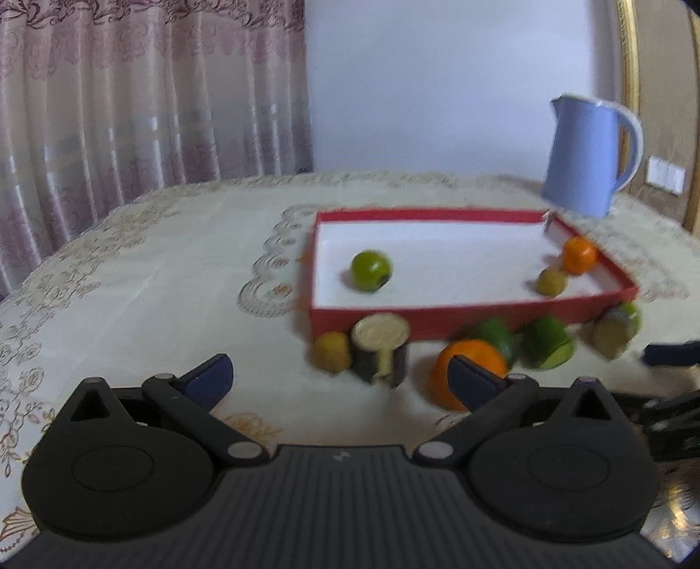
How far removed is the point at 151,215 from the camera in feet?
1.695

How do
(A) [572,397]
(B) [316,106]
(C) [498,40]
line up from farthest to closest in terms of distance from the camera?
(B) [316,106] > (C) [498,40] > (A) [572,397]

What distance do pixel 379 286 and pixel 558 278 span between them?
17.3 centimetres

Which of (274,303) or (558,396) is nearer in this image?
(558,396)

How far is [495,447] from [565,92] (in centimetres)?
129.4

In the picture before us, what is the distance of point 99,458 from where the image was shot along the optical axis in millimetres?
46

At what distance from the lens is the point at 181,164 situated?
2.943ft

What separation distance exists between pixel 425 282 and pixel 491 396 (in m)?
0.205

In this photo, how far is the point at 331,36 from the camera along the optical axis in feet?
3.520

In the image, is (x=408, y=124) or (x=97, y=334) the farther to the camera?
(x=408, y=124)

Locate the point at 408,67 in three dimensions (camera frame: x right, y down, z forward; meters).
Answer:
(0.255, -0.795, 1.036)

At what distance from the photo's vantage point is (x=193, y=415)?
72mm

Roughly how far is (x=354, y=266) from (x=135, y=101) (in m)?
0.833

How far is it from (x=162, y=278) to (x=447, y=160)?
113.3 centimetres

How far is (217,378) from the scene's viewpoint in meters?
0.124

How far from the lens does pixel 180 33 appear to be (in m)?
0.705

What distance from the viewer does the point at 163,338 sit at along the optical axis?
0.776 ft

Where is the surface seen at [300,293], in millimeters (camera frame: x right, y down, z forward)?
(-37, 14, 294)

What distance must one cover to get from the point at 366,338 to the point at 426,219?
23.3cm

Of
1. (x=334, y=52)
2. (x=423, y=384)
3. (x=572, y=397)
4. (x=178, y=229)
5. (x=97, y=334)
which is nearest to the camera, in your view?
(x=572, y=397)

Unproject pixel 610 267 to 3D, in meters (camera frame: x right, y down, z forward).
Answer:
(0.295, -0.012, 0.268)

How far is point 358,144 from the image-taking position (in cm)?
127.5

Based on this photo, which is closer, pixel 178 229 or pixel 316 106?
pixel 178 229
